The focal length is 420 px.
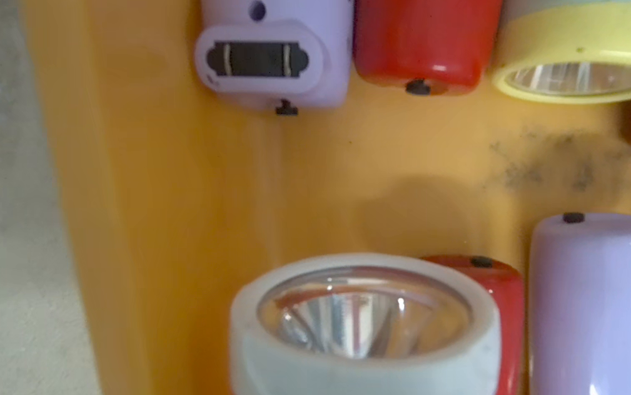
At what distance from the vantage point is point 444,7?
0.317 ft

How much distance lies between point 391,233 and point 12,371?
122 mm

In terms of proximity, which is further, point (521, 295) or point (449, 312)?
point (521, 295)

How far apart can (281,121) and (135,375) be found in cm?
8.0

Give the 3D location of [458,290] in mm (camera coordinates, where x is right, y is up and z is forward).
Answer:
(31, -19, 85)

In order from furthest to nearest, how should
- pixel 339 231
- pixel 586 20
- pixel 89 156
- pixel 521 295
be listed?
pixel 339 231
pixel 521 295
pixel 586 20
pixel 89 156

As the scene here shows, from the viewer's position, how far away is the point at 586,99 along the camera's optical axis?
12.1cm

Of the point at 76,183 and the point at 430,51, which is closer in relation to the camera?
the point at 76,183

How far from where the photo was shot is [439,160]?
0.439 feet

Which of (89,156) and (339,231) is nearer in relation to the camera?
(89,156)

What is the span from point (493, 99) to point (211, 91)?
0.09 m

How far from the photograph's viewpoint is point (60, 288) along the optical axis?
5.28 inches

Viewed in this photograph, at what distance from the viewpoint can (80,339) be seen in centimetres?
13.6

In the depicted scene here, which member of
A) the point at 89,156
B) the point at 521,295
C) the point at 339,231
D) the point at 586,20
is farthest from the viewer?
the point at 339,231

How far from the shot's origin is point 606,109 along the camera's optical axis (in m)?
0.14

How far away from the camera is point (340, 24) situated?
0.10 metres

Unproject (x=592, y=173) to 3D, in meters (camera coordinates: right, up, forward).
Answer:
(0.097, 0.008, 0.137)

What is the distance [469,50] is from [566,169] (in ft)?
0.22

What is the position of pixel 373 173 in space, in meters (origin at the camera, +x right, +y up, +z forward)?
(0.019, 0.007, 0.133)

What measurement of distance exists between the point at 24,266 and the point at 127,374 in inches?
3.39

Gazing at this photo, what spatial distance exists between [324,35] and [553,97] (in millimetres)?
75

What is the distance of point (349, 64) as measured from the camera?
0.11 m

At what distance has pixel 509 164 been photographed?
135mm
